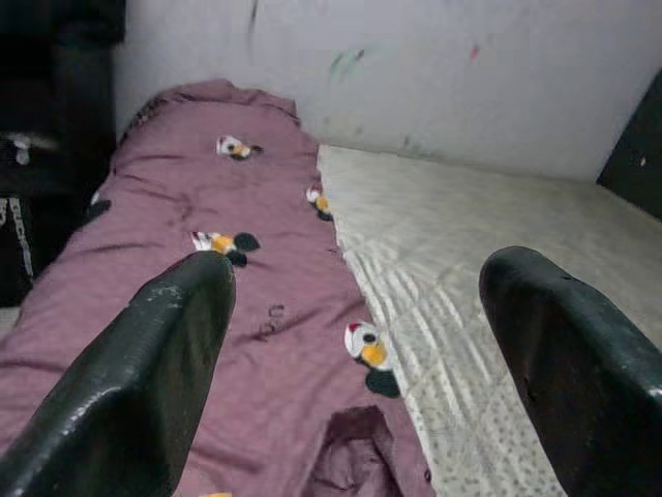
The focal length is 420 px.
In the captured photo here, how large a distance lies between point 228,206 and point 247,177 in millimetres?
153

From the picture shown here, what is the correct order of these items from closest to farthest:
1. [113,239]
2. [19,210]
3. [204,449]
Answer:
[204,449]
[113,239]
[19,210]

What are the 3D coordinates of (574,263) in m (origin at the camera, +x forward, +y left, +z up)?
(1.045, -0.598, -0.041)

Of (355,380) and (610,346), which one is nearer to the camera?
(610,346)

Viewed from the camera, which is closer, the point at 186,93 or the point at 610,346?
the point at 610,346

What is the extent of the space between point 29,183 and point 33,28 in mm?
336

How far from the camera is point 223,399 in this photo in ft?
1.60

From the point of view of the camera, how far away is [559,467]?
7.2cm

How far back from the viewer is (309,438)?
470mm

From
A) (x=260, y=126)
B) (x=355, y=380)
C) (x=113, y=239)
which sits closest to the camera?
(x=355, y=380)

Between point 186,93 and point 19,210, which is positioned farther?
point 186,93

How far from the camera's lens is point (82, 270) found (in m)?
0.64

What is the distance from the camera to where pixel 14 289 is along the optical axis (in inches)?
40.88

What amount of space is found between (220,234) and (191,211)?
0.321 feet

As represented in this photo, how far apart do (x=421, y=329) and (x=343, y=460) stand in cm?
32.4

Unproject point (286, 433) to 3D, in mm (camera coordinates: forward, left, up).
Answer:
(468, 55, -208)

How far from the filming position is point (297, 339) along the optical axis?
1.947 ft

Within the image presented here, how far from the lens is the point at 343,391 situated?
0.53 metres

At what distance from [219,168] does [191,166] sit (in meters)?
0.07

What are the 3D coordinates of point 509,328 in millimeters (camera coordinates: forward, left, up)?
(90, -37, -17)

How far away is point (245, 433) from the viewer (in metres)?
0.46

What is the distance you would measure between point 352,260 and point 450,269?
0.709 feet

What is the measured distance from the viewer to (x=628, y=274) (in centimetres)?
105.0
